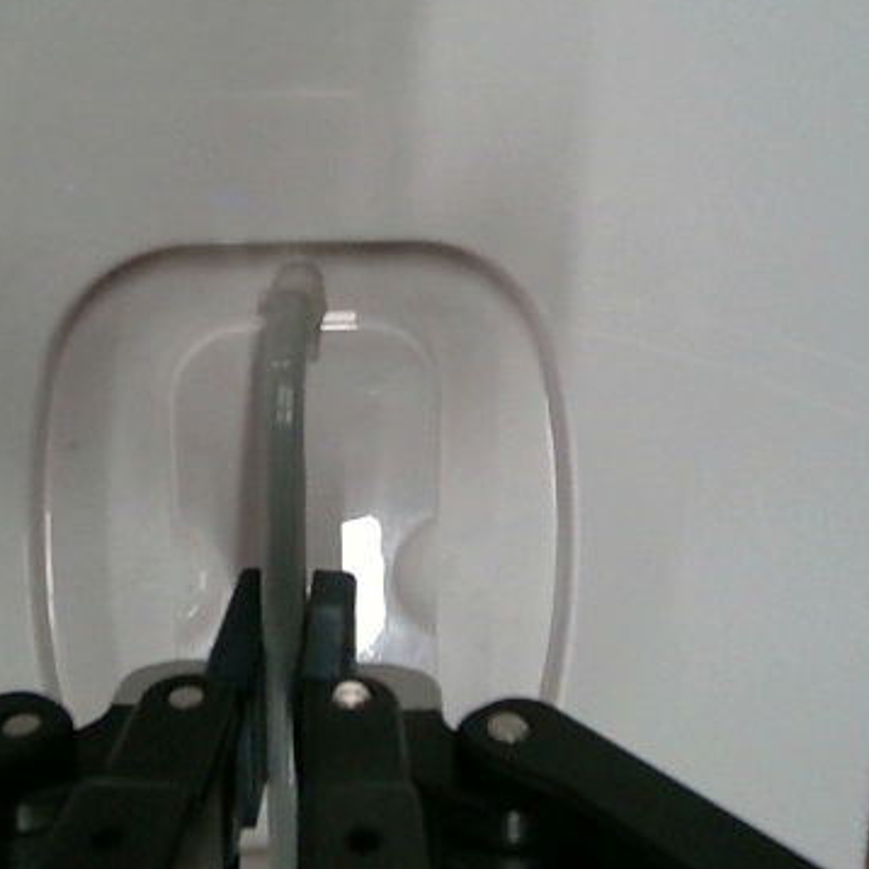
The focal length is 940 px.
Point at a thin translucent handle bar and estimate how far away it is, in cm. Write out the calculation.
Pixel: (292, 304)
Opposite edges: (268, 796), (295, 261)
Size in the image = sqrt((295 - 268)**2 + (796 - 261)**2) = 536 px
Actual size ~ 8.4 cm
Distance = focal length * actual size / size in the image = 940 * 8.4 / 536 = 14.7 cm
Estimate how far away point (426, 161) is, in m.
0.159
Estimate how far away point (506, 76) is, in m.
0.158
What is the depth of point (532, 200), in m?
0.162
